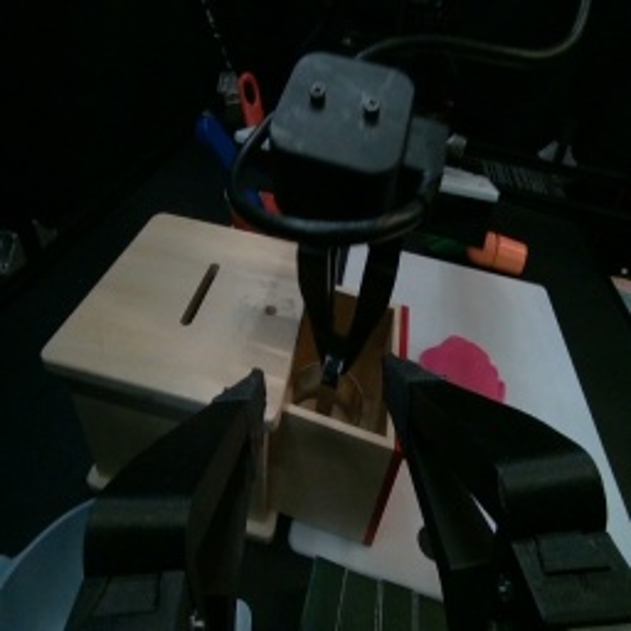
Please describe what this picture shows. A black robotic gripper reaches into the open compartment of a light wooden box, beside a white board bearing a flat pink piece, while the jaws of another gripper appear in the foreground.
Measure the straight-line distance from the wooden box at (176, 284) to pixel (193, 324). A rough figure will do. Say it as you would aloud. Four centimetres
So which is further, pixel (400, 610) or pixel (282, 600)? Pixel (282, 600)
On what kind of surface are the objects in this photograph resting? A dark tabletop
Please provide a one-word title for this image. Robotics
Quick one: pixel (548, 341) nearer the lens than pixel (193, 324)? Nope
